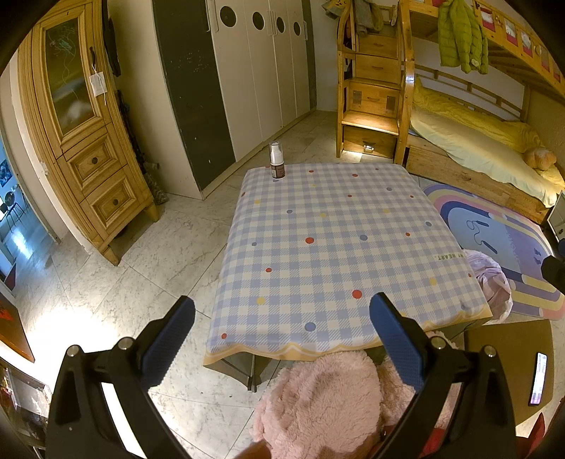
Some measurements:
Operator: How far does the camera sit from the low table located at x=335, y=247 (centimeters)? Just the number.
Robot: 36.0
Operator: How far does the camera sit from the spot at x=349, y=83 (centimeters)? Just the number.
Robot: 128.3
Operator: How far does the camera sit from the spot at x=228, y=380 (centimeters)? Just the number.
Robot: 57.5
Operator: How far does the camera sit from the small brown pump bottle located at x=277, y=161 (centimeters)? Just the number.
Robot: 49.6
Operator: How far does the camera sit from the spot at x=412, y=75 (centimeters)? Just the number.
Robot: 82.9
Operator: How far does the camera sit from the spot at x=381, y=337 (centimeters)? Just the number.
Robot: 9.0
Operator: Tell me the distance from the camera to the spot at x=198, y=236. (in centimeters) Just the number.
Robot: 103.7
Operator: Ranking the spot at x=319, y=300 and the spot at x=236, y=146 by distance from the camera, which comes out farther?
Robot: spot at x=236, y=146
